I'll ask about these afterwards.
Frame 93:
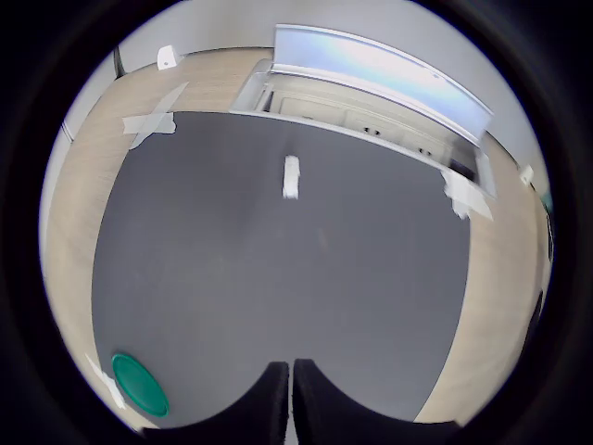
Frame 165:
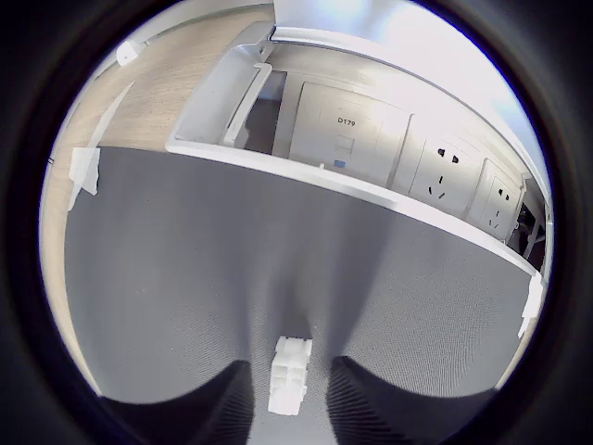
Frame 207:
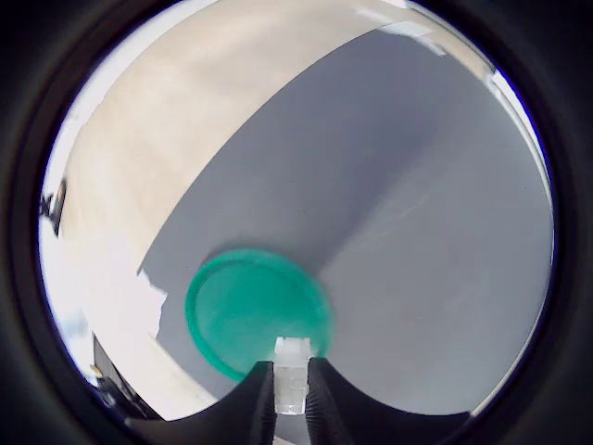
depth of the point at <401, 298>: 13.0 cm
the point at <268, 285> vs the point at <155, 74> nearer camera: The point at <268, 285>
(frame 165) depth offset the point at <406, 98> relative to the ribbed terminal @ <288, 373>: 9.4 cm
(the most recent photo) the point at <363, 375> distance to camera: 12.9 cm
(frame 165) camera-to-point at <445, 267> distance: 8.5 cm
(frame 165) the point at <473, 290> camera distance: 8.3 cm
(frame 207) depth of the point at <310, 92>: 14.6 cm
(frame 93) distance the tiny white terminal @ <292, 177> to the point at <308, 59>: 18.0 cm
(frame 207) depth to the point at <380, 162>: 13.7 cm
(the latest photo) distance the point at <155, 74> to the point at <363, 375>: 32.6 cm
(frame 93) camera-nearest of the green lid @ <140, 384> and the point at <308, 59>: The green lid @ <140, 384>
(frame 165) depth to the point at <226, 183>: 9.4 cm
